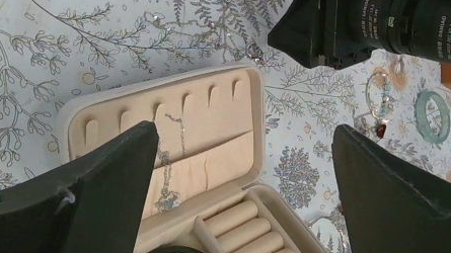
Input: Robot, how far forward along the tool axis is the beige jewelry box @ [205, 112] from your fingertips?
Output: about 3.8 inches
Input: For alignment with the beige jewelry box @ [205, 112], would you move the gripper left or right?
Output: left
